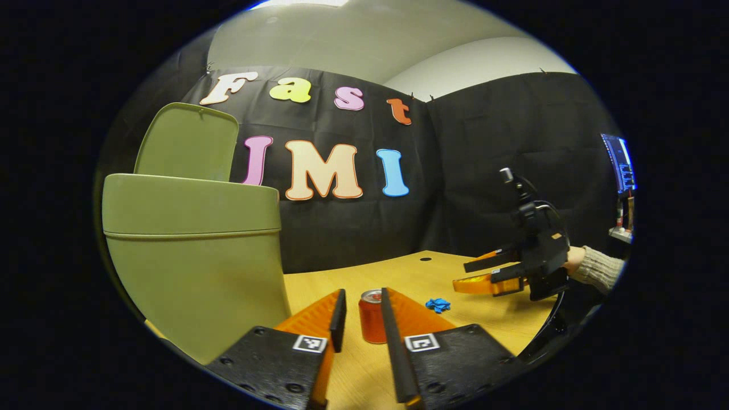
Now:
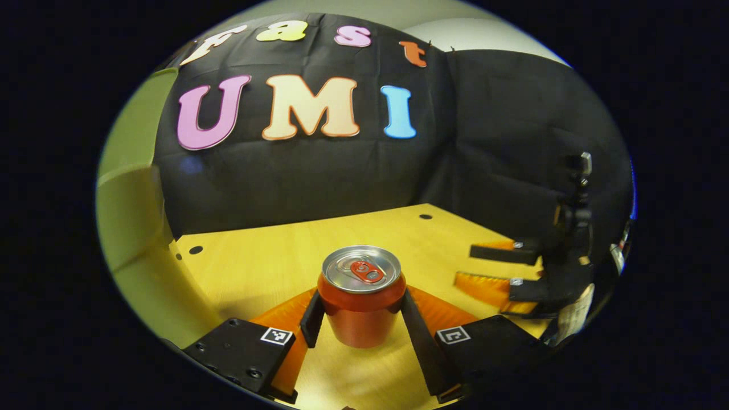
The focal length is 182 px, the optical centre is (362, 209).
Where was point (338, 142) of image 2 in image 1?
[347, 203]
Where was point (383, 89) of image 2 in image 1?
[378, 152]
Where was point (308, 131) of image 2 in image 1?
[323, 193]
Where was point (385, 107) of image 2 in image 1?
[382, 170]
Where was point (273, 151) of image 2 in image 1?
[295, 210]
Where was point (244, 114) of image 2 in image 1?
[269, 175]
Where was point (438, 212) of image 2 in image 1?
[437, 254]
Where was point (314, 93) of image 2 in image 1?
[324, 159]
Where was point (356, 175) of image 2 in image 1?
[363, 230]
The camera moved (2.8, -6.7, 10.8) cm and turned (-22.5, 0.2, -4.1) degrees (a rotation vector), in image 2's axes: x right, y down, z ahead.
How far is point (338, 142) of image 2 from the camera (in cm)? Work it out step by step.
Match in image 1: (347, 203)
Lens distortion: too large to triangulate
Estimated depth ≈ 59.9 cm
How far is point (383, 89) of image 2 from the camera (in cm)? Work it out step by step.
Match in image 1: (378, 152)
Lens distortion: too large to triangulate
Estimated depth ≈ 59.4 cm
